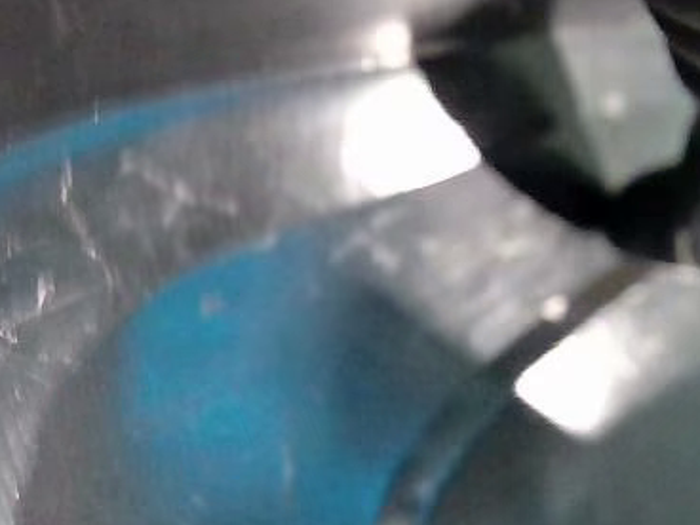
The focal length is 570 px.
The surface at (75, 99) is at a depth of 2.4 in.
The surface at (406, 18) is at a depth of 2.7 in.
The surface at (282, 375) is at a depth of 3.3 in.
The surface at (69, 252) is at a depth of 2.8 in.
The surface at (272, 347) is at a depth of 3.3 in.
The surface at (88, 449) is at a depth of 3.0 in.
